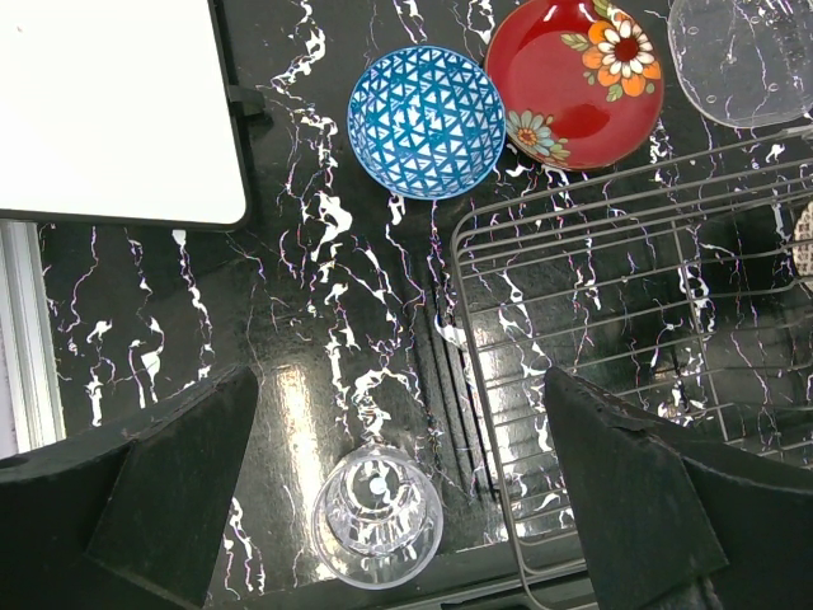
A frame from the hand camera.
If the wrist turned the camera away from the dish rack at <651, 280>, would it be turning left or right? Left.
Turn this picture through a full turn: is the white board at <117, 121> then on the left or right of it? Left.
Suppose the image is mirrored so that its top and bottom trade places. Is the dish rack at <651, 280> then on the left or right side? Right.
